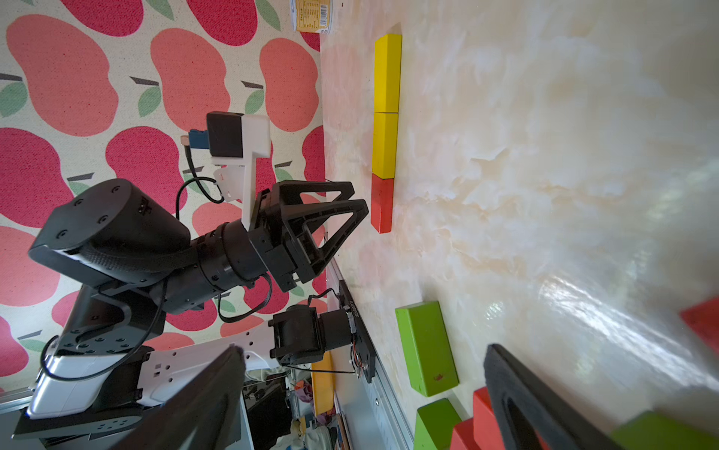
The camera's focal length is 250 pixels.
depth of the surface at [171, 76]: 54.6 centimetres
depth of the surface at [293, 99]: 63.7 centimetres
depth of the surface at [370, 313]: 38.8 centimetres
depth of the surface at [86, 38]: 48.4 centimetres
